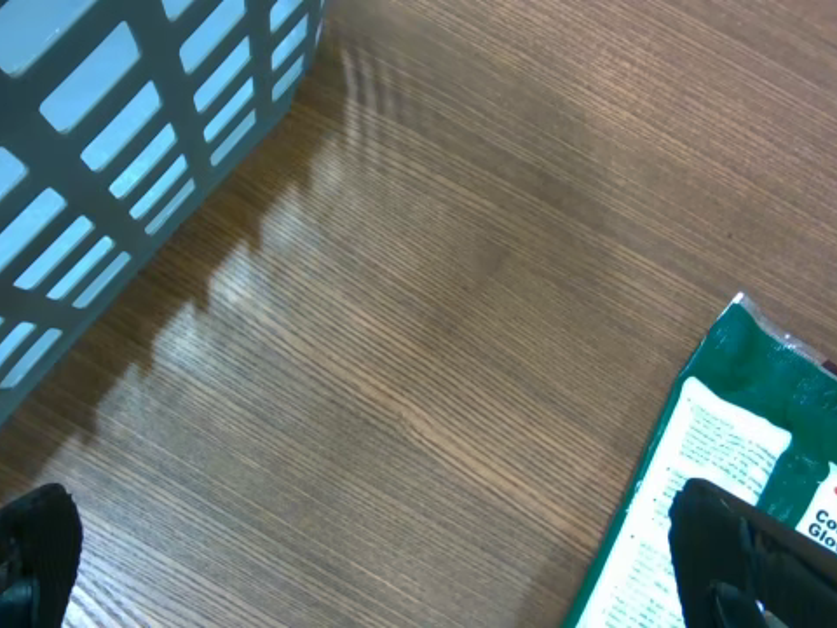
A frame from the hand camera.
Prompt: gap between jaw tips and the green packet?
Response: About 0.246m.

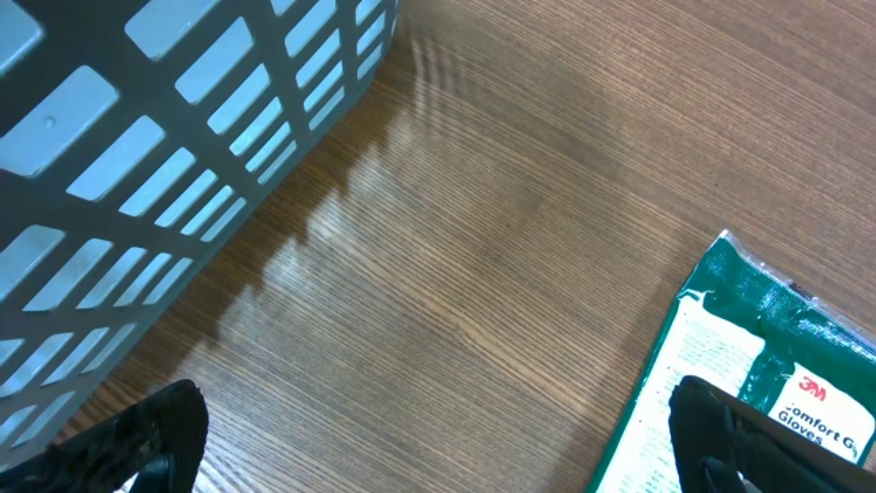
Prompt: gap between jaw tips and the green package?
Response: About 0.245m.

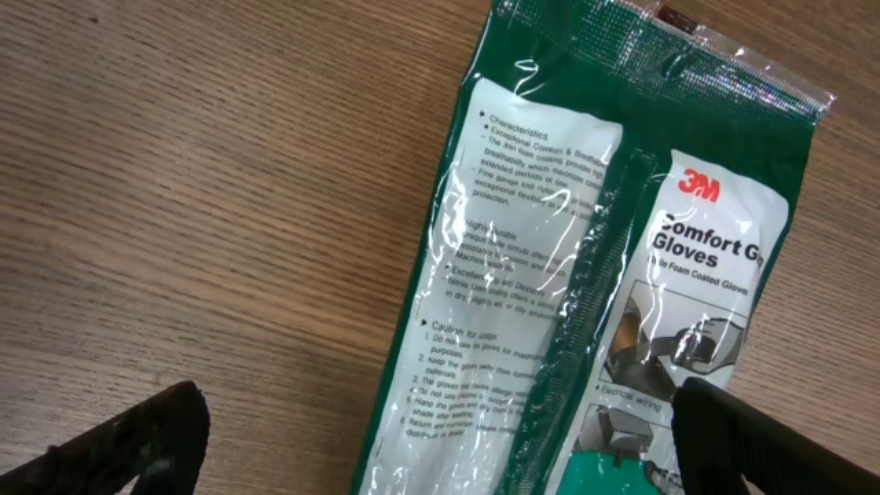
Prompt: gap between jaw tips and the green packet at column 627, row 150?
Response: About 0.108m.

